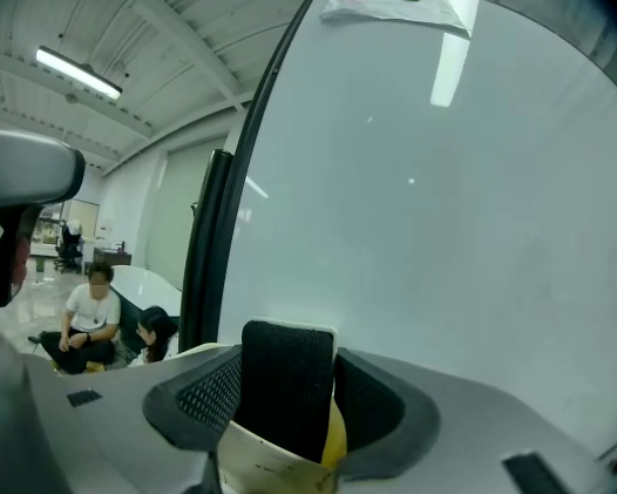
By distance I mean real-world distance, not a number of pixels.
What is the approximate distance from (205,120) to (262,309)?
2.833m

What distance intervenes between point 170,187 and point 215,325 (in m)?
3.055

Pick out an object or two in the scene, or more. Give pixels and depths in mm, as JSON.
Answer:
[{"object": "eraser", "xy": [289, 396], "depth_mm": 84}]

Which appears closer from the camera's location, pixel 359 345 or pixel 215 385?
pixel 215 385

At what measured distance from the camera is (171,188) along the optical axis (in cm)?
218.0

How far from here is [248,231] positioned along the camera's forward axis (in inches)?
5.18

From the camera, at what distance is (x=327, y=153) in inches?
4.78

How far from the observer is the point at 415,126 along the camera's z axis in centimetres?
10.6

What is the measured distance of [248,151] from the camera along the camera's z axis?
141 millimetres

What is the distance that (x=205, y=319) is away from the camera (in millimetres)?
130

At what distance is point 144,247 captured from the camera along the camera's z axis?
220.3 centimetres

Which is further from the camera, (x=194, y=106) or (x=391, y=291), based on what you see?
(x=194, y=106)

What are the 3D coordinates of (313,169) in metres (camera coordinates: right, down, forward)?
(0.004, -0.056, 0.123)

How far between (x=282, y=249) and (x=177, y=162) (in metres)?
3.189

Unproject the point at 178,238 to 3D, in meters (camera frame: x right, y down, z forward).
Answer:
(-1.736, -0.136, 2.026)

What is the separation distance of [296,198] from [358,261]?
2.37 inches

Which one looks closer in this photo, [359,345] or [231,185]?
[359,345]

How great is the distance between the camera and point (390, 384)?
58 mm
